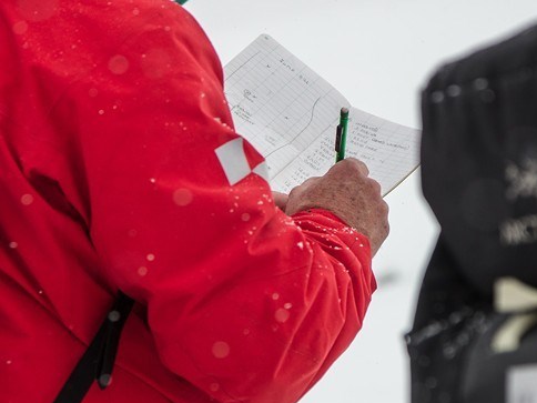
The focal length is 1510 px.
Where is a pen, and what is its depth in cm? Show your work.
Position in the image: (341, 134)
Edge pixels: (337, 161), (344, 107)
Size in the image = √((344 - 337)² + (161 - 107)²) = 54 px
Physical size ≈ 5.4 cm
Distance from the camera = focal length × physical size / size in the image = 1510 × 5.4 / 54 = 151.0 cm
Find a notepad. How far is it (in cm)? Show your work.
Position in the image: (308, 121)
Edge pixels: (224, 74), (408, 174)
Size in the image = √((408 - 224)² + (174 - 74)²) = 209 px
Physical size ≈ 21.1 cm
Distance from the camera = focal length × physical size / size in the image = 1510 × 21.1 / 209 = 152.4 cm
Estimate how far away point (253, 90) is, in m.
1.527
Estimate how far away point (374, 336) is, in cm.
168.5
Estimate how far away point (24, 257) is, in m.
1.139
